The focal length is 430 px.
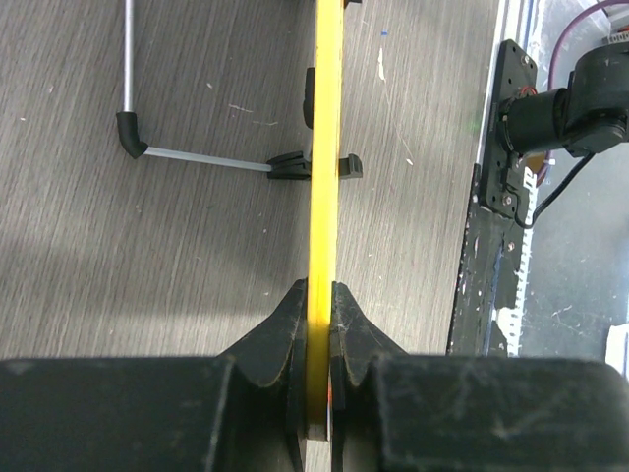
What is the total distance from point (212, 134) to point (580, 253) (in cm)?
55.6

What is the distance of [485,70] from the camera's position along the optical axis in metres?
0.465

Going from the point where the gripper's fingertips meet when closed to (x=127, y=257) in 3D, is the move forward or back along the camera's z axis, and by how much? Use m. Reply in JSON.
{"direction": "forward", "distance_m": 0.099}

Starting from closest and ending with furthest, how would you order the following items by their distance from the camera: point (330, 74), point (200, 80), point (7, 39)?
point (330, 74)
point (7, 39)
point (200, 80)

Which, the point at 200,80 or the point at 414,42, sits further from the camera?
the point at 414,42

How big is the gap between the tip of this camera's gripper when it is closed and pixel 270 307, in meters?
0.160

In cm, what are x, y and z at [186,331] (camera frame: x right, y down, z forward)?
(-8.0, 6.0, 26.8)

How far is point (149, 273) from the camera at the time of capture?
0.255 m

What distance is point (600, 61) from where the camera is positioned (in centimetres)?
37.1

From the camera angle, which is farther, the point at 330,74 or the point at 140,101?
the point at 140,101

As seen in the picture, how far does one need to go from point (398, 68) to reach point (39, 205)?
0.997 ft

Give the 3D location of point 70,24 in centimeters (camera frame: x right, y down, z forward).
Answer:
(-13.3, -11.5, 23.3)

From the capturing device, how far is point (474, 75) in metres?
0.453

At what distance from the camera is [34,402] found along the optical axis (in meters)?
0.032

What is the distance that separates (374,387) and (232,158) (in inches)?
10.61

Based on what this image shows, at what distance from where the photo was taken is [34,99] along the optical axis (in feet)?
0.731

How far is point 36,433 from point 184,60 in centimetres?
27.6

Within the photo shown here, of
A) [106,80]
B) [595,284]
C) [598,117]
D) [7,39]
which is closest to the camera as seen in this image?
[7,39]

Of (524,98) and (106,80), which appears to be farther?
(524,98)

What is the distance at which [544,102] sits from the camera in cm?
42.6

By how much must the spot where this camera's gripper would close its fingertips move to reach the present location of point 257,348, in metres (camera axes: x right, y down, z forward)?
(-0.013, 0.004, -0.063)

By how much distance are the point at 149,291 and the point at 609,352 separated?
2.303ft

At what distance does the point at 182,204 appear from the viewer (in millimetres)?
267

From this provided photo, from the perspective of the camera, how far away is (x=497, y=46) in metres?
0.481

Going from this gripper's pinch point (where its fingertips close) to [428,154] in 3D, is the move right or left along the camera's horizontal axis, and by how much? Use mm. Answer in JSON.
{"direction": "right", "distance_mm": 108}

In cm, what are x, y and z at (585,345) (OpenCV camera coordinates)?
(39.5, 16.0, 60.5)

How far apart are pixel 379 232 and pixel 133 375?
1.123 feet
